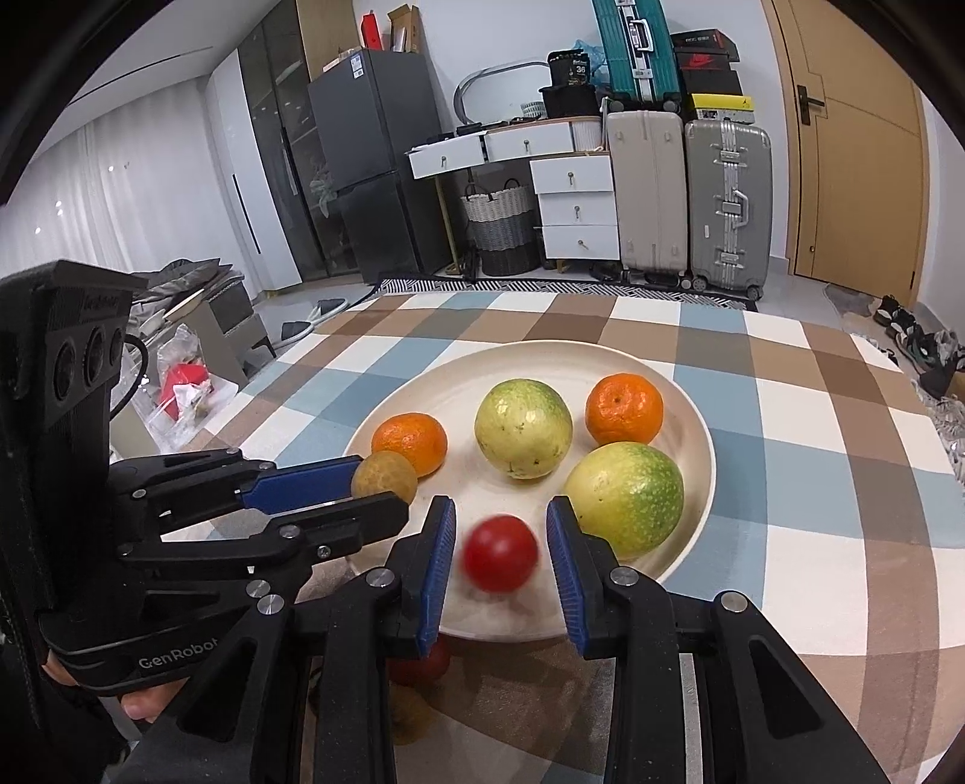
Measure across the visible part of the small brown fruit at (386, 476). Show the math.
Actual span ~ 2.9 cm
Edge pixels: (354, 471), (418, 481)
Apparent span = sqrt((418 - 354)**2 + (481 - 471)**2) = 65 px
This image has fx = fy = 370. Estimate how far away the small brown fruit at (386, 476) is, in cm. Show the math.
Depth = focal length * actual span / apparent span = 370 * 2.9 / 65 = 16.5 cm
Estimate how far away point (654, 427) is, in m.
0.20
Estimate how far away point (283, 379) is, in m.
0.41
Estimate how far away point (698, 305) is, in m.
0.35
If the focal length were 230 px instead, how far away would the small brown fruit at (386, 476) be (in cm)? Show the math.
Depth = focal length * actual span / apparent span = 230 * 2.9 / 65 = 10.3 cm
